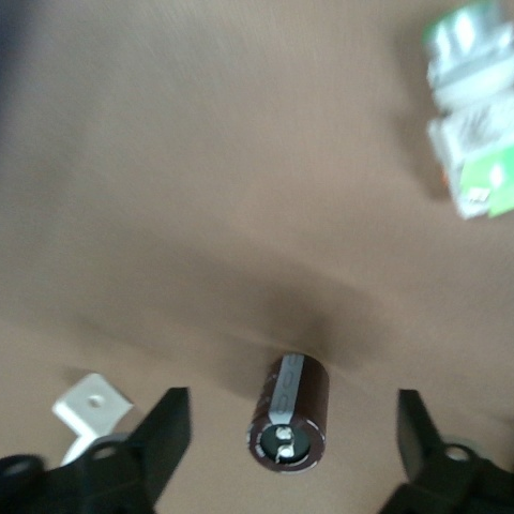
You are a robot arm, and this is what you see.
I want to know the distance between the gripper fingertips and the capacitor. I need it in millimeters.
11

